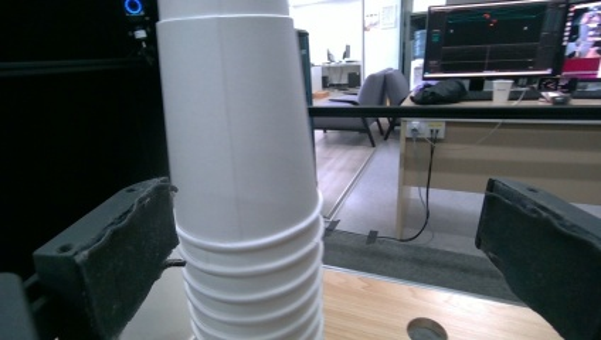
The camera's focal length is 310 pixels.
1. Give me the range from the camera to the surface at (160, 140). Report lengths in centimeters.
Approximately 139.6 centimeters
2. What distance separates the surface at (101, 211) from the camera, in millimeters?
Approximately 63 millimeters
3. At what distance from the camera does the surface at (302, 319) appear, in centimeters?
Approximately 17.8 centimeters
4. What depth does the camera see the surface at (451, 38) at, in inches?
Approximately 60.9 inches
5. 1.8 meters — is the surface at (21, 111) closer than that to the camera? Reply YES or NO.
YES
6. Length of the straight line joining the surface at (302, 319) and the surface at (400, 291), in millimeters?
Approximately 352 millimeters
